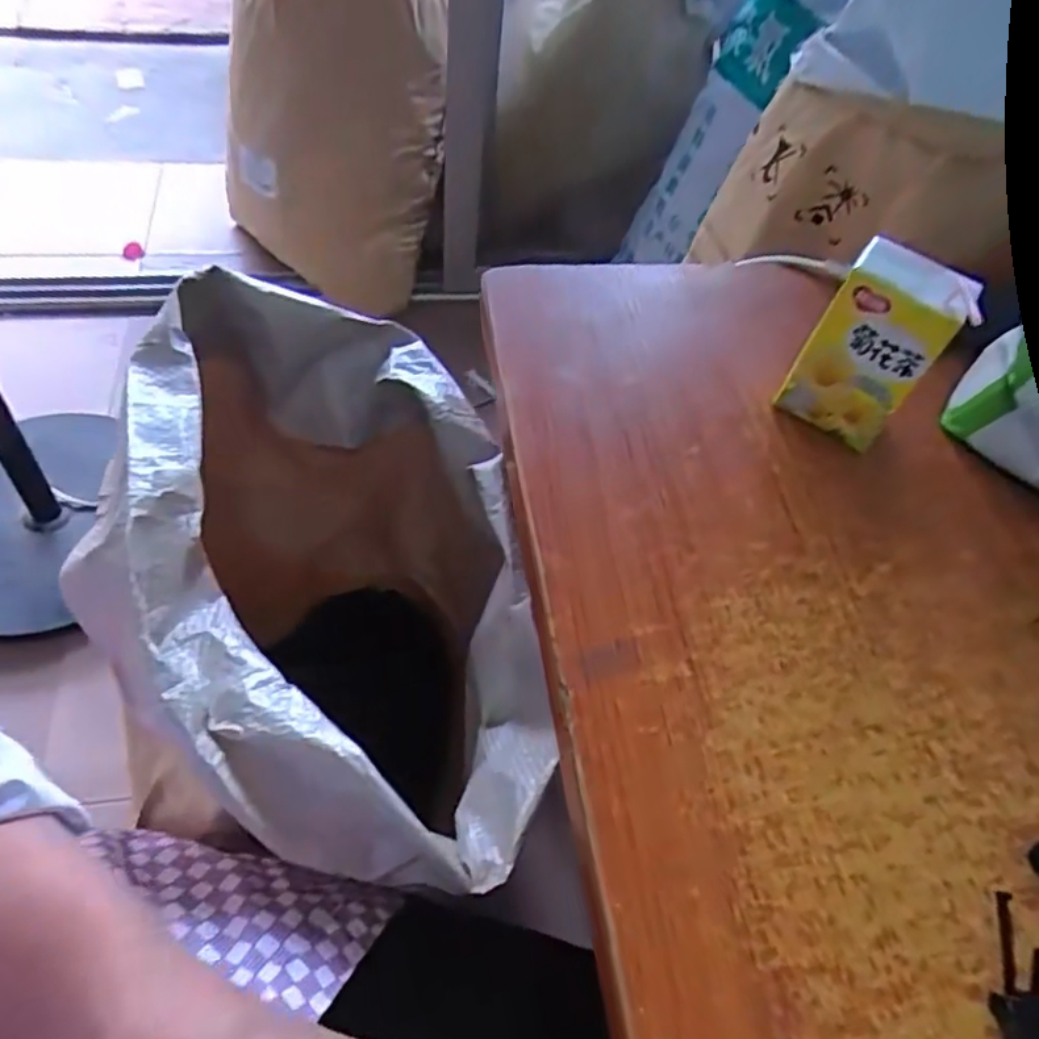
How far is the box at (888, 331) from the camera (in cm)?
44.9
